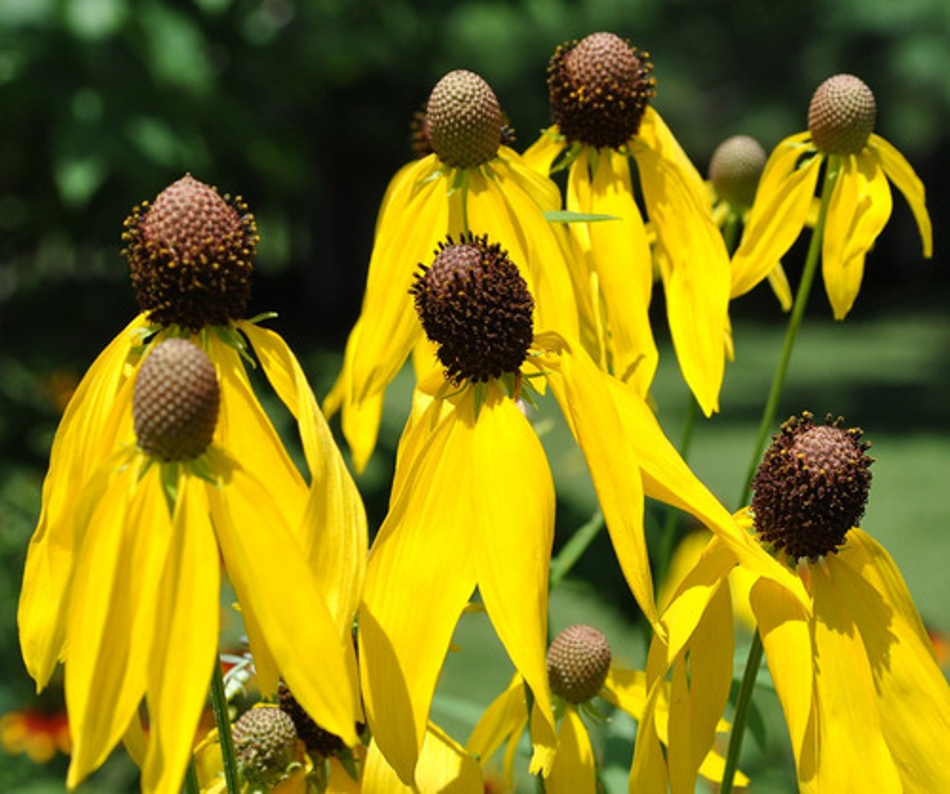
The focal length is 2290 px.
Q1. the depth at the drooping yellow petal at pixel x=417, y=580?
A1. Maybe 0.28m.

Q2. what is distance of the green stem at pixel x=789, y=335 to the camera
A2. About 0.35m from the camera.

Q3. Camera-to-pixel x=481, y=453 range?
A3. Around 0.29m.

Q4. Compute the depth of the sunlit petal at pixel x=854, y=226 in camera coordinates.
A4. Roughly 0.38m.

Q5. Quick one: depth of the ratibida flower at pixel x=500, y=496?
A5. Maybe 0.29m.

